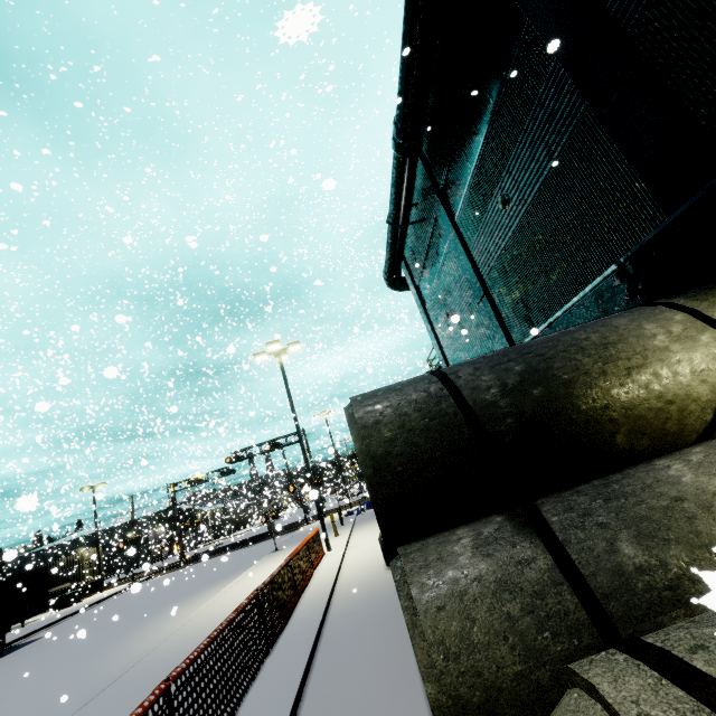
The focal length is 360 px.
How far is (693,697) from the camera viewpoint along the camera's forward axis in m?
0.99

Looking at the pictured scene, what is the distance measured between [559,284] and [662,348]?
6178 millimetres

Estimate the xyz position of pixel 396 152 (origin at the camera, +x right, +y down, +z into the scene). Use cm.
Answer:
(149, -793, 1383)

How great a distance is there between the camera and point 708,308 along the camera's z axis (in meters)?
4.38

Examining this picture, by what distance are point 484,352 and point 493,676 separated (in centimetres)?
1434

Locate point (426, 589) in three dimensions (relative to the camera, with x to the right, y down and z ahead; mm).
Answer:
(541, 1815, 2812)

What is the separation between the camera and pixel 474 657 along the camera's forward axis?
2.42m

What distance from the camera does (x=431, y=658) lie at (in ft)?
8.21

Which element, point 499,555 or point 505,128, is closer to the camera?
point 499,555

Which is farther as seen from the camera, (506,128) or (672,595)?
(506,128)

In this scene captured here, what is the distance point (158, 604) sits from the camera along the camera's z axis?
722 inches

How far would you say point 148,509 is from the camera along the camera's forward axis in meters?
73.2

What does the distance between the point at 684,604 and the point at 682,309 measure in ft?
11.6

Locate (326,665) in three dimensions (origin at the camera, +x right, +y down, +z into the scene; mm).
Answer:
(-536, 5164, 6020)

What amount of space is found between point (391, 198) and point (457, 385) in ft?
47.3

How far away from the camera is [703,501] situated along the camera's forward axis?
2.89 meters

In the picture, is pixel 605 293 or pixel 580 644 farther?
pixel 605 293

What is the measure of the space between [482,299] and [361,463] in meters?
11.7

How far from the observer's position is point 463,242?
1428cm

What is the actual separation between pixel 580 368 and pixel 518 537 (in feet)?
6.89

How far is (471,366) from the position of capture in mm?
4488

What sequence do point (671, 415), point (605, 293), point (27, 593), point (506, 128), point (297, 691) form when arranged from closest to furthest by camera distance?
point (671, 415)
point (297, 691)
point (605, 293)
point (506, 128)
point (27, 593)

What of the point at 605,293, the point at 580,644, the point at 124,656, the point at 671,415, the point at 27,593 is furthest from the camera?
the point at 27,593
